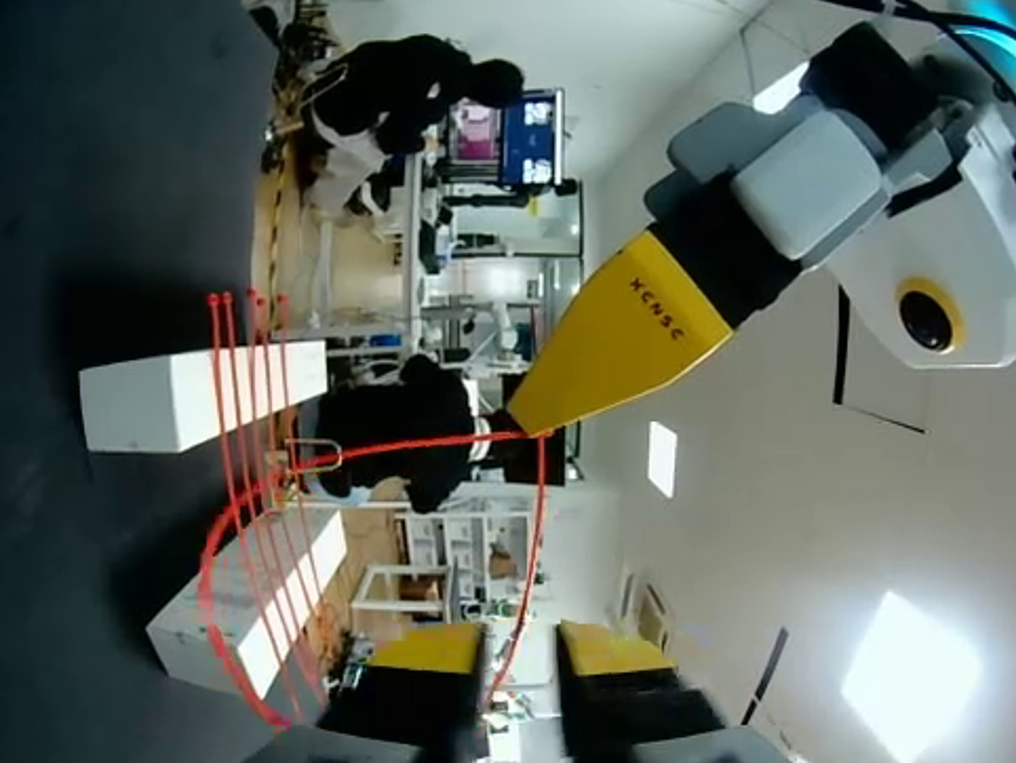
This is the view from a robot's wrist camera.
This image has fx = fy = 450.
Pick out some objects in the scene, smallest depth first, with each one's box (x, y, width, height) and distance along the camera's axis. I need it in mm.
- white rectangular block: [80, 341, 247, 112]; 212 mm
- white rectangular block: [148, 508, 198, 190]; 355 mm
- white table: [285, 154, 139, 202]; 1879 mm
- computer monitor: [449, 99, 53, 65]; 2058 mm
- computer monitor: [497, 89, 68, 96]; 2082 mm
- white table: [350, 563, 107, 59]; 3001 mm

